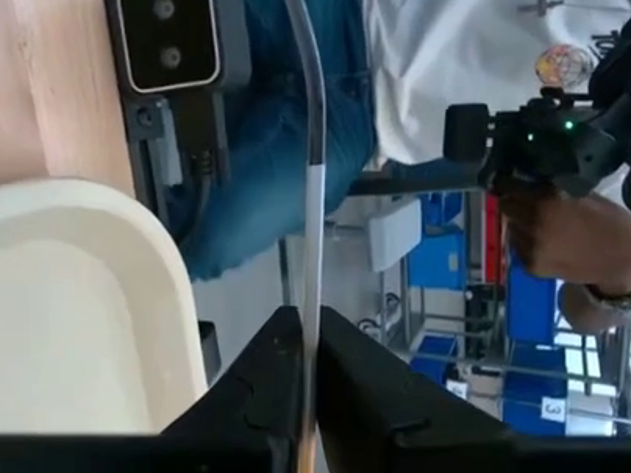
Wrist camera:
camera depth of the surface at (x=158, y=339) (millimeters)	205
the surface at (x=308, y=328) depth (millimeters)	91
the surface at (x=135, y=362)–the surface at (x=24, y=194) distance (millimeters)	87
